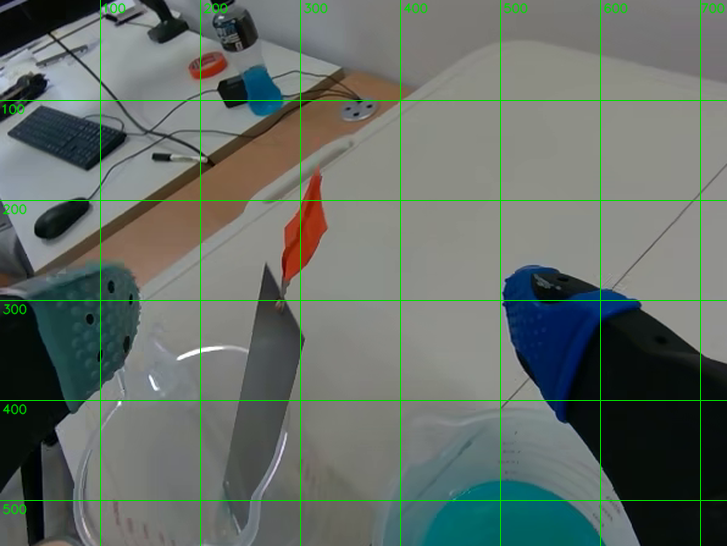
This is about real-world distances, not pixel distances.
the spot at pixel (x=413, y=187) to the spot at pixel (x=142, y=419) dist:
10.1 in
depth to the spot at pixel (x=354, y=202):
15.4 in
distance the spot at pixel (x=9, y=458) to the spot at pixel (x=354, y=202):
12.9 in
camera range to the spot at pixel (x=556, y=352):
3.7 in
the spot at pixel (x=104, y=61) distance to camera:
50.8 in
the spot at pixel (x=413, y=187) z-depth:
15.2 in
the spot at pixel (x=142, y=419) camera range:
9.0 in
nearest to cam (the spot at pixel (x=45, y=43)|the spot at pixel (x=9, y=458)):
the spot at pixel (x=9, y=458)
